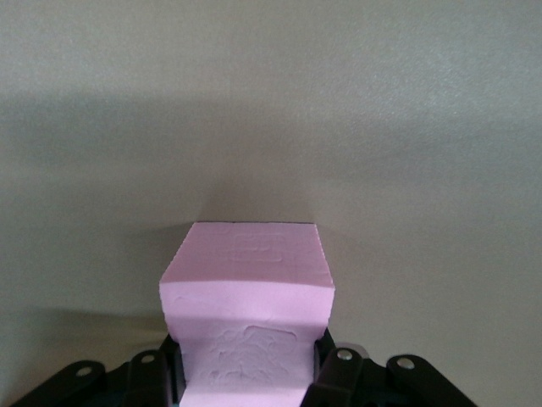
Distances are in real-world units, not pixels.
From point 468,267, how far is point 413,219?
4.5 centimetres

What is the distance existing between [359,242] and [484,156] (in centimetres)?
7.6

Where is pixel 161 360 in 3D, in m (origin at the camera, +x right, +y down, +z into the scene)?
(-0.038, 0.053, 0.112)

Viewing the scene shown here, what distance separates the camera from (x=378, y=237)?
17.6 cm

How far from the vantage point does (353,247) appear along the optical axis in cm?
17.7

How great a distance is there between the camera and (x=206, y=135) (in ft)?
0.53

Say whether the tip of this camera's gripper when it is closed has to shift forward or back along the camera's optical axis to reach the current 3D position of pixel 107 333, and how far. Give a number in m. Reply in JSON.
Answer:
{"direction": "forward", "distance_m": 0.025}

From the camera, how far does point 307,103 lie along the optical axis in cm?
15.6

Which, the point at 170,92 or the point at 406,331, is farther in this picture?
the point at 406,331

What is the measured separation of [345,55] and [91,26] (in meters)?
0.12

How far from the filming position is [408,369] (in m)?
0.10

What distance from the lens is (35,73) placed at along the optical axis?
0.498ft

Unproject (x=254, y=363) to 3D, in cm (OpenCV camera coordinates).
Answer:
(-0.7, 6.2, 12.8)

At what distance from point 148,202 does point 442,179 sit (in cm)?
15.1

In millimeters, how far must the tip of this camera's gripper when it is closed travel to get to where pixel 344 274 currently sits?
57

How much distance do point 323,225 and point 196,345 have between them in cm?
8.5

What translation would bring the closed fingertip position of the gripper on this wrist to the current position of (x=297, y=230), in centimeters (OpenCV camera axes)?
(2.3, -4.7, 0.2)

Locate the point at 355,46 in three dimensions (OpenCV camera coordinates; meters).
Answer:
(0.038, -0.072, 0.149)

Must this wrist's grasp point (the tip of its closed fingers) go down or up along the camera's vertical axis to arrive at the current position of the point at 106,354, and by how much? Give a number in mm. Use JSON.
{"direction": "down", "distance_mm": 29}

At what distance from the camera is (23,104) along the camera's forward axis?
0.16 meters

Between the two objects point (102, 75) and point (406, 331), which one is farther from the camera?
point (406, 331)

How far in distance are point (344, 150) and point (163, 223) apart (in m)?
0.10

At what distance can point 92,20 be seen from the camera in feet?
0.48

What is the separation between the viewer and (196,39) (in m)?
0.15
